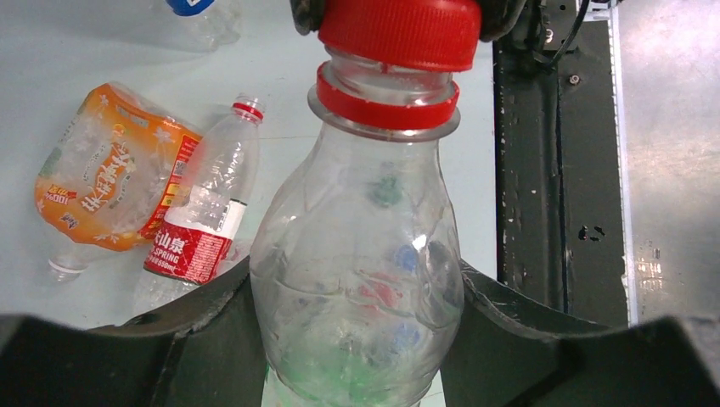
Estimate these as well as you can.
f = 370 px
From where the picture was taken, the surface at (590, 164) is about 37 cm away.
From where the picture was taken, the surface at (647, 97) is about 38 cm away.
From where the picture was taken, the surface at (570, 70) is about 39 cm away.
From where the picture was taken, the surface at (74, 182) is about 34 cm away.
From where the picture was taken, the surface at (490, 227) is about 37 cm away.
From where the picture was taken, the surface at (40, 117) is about 40 cm away.
